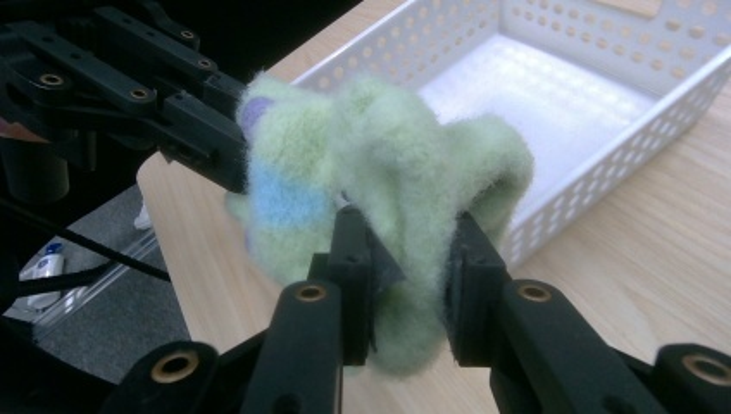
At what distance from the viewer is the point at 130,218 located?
4.625ft

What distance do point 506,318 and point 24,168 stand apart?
237mm

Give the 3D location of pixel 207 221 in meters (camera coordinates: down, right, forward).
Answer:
(0.013, -0.152, 0.363)

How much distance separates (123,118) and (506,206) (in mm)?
128

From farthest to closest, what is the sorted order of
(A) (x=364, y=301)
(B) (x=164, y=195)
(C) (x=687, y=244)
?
(B) (x=164, y=195) → (C) (x=687, y=244) → (A) (x=364, y=301)

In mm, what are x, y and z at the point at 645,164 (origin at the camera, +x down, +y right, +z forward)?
(-30, 192, 253)

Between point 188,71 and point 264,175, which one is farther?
point 188,71

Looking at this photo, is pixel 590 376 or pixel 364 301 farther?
pixel 364 301

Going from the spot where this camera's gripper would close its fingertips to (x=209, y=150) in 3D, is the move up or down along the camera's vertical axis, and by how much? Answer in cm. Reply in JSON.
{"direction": "up", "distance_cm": 3.0}

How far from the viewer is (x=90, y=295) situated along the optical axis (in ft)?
4.17

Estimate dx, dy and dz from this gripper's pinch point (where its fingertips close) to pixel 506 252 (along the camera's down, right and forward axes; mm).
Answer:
(17, 70, 96)

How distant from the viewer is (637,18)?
0.857 feet

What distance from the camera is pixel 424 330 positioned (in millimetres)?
83

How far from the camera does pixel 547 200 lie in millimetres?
186

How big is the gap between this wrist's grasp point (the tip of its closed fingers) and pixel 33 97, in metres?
0.12

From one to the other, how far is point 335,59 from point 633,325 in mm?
270

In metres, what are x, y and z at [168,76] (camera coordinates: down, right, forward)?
(-0.056, -0.084, 0.159)

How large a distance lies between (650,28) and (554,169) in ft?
0.38

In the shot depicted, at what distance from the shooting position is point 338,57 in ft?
0.98

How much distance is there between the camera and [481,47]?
0.36 meters

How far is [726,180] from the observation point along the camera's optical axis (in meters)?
0.23

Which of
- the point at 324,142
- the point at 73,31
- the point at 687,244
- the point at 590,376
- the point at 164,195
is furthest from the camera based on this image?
the point at 164,195

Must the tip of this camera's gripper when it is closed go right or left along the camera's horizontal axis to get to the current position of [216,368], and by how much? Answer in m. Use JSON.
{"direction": "left", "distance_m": 0.031}

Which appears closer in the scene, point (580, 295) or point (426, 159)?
point (426, 159)

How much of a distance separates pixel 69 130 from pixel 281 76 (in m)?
0.35

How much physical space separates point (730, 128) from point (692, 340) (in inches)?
5.87

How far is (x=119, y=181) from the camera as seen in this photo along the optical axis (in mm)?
1348
